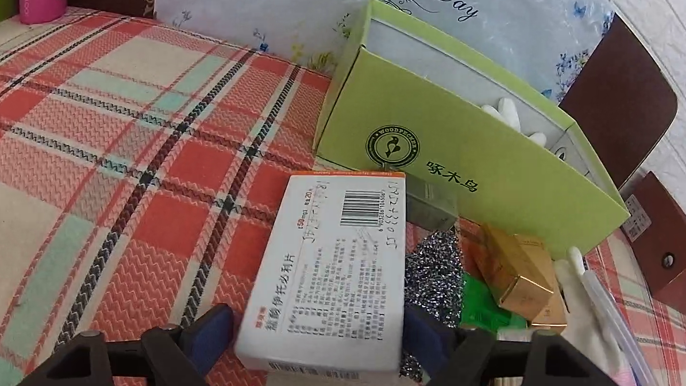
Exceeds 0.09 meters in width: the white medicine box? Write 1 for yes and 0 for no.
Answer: 0
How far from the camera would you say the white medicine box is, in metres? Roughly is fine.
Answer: Approximately 0.14 meters.
